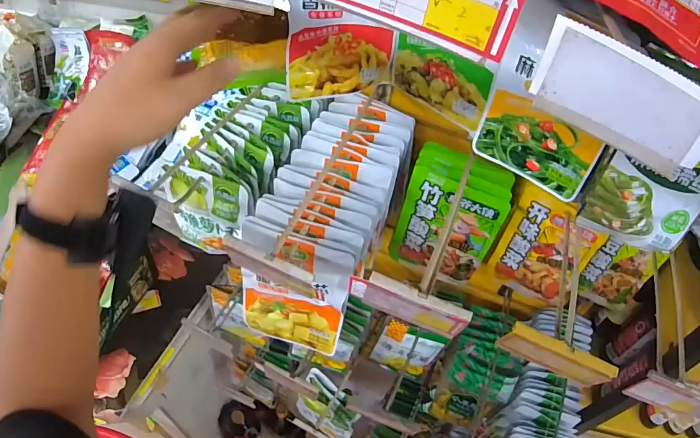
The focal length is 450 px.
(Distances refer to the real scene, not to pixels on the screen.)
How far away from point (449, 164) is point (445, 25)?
1.090 ft

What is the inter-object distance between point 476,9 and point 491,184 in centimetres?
34.3

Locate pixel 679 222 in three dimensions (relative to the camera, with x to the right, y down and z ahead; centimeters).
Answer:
(31.0, 1.2, 33.1)

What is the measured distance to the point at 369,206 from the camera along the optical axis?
1.492 ft

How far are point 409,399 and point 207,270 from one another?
46.7cm

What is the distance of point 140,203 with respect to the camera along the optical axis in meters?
0.316

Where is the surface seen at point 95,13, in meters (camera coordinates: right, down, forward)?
(-0.697, -0.559, 0.982)

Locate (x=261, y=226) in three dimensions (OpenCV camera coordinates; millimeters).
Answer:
(-84, 8, 419)

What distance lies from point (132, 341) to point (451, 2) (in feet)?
2.360

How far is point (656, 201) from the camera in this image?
0.325 metres

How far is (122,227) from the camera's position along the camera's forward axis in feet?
1.019

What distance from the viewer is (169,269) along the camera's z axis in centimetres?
77.4

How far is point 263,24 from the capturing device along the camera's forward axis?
0.476 metres

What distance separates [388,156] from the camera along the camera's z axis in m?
0.499

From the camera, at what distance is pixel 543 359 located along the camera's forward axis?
31.9 centimetres

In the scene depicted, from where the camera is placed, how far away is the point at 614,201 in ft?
1.128
